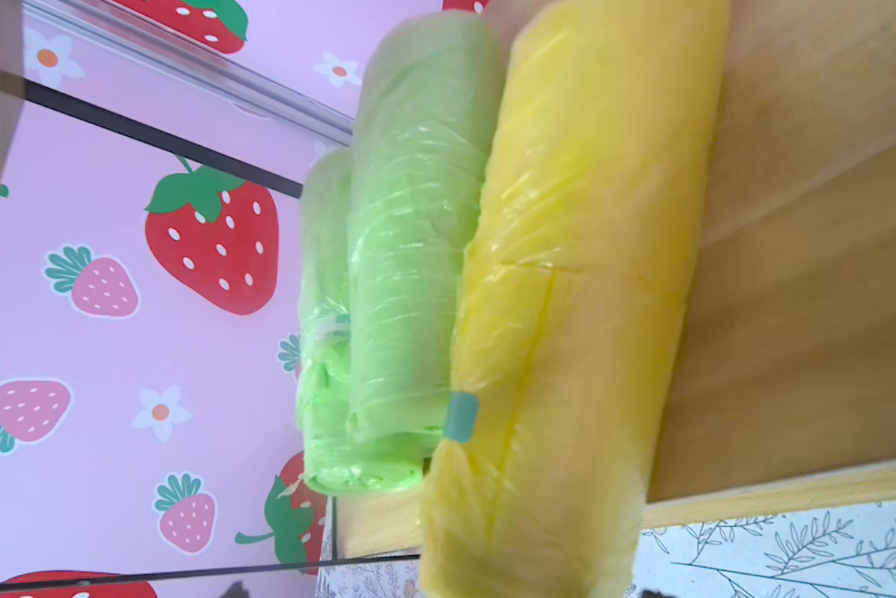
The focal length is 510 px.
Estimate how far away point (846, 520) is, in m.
0.232
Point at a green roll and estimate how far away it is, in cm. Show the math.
Pixel: (434, 68)
Endpoints: (371, 439), (445, 12)
Span in pixels = √((445 - 371)² + (439 - 12)²) = 433 px
True span ≈ 13.3 cm
Distance = focal length × true span / span in pixels = 510 × 13.3 / 433 = 15.7 cm
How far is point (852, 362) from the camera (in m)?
0.100
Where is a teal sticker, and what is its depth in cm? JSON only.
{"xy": [464, 401], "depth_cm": 11.0}
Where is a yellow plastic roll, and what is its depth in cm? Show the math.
Pixel: (585, 244)
Endpoints: (464, 263), (684, 308)
Span in pixels = √((684 - 464)² + (308 - 263)²) = 225 px
True span ≈ 5.1 cm
Distance = focal length × true span / span in pixels = 510 × 5.1 / 225 = 11.6 cm
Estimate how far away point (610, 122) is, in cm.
11.0
